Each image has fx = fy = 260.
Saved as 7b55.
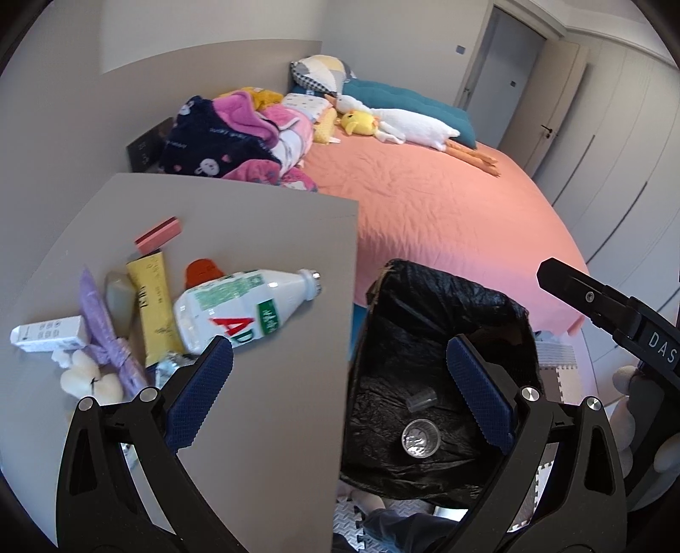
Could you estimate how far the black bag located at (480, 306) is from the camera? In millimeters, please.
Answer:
Roughly 460 millimetres.
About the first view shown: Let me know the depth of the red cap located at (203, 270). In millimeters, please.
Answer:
Roughly 230 millimetres.
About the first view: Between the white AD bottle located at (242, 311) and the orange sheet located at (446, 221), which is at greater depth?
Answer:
The orange sheet.
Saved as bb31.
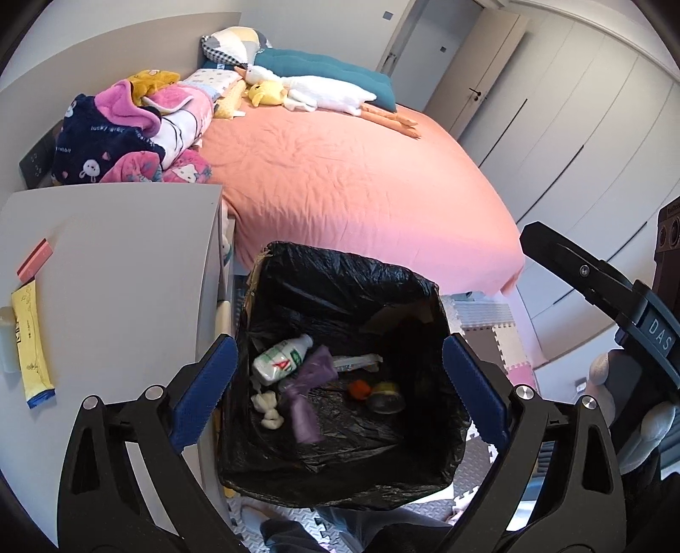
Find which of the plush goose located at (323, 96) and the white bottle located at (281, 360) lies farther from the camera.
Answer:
The plush goose.
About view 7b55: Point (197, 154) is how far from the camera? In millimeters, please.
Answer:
Roughly 453 millimetres.
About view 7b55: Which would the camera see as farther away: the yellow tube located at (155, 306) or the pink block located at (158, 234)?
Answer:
The pink block.
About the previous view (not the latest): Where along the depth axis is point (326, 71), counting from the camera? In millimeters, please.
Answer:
Roughly 1367 millimetres.
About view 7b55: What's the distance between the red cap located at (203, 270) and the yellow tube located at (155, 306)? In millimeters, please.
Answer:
Roughly 61 millimetres.
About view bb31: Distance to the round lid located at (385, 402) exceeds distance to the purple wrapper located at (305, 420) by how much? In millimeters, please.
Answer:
Roughly 65 millimetres.
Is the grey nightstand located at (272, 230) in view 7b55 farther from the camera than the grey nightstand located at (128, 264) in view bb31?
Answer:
Yes.
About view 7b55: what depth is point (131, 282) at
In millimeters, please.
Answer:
Roughly 207 millimetres.
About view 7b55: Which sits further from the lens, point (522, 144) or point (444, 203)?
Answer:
Point (522, 144).
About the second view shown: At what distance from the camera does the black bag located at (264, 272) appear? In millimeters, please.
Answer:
Roughly 420 millimetres.
